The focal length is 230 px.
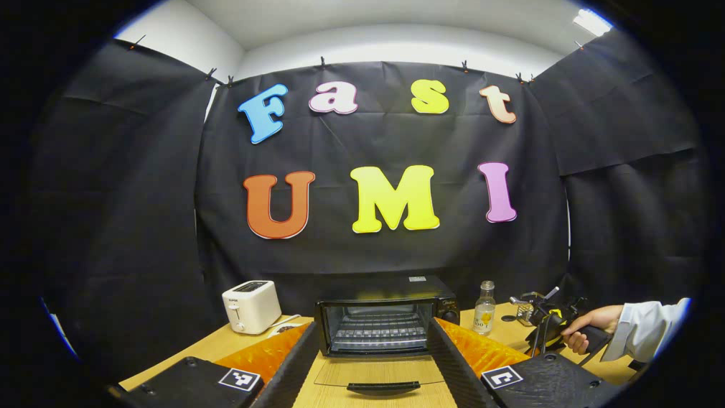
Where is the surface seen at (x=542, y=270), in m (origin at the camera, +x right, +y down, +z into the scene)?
(0.802, 0.313, 0.750)

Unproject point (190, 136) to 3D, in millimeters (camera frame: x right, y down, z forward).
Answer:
(-745, -358, 748)

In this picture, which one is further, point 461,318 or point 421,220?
point 421,220

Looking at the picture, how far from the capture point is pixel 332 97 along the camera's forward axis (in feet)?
3.126

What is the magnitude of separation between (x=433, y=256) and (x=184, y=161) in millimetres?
1094

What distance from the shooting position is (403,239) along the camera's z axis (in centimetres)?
82.5

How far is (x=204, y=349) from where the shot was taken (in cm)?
39.8

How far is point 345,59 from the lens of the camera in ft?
3.299

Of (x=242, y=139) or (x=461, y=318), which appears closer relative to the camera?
(x=461, y=318)

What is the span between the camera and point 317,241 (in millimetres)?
835

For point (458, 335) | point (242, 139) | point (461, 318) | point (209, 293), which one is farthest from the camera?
point (242, 139)

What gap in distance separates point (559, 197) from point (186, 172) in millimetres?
1635

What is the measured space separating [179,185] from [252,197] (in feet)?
1.083

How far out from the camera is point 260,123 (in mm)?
934

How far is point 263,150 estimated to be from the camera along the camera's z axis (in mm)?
917

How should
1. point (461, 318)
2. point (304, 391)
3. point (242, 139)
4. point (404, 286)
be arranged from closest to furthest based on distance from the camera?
point (304, 391) < point (404, 286) < point (461, 318) < point (242, 139)

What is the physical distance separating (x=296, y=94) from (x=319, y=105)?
0.148 meters

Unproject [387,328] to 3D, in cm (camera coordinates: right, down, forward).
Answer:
(6.6, 38.0, 53.3)

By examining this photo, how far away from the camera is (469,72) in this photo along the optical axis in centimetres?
94.6

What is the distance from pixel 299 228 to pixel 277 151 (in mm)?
392

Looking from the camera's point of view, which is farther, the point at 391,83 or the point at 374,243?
the point at 391,83

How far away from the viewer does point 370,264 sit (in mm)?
807

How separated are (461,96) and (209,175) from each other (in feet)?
3.955
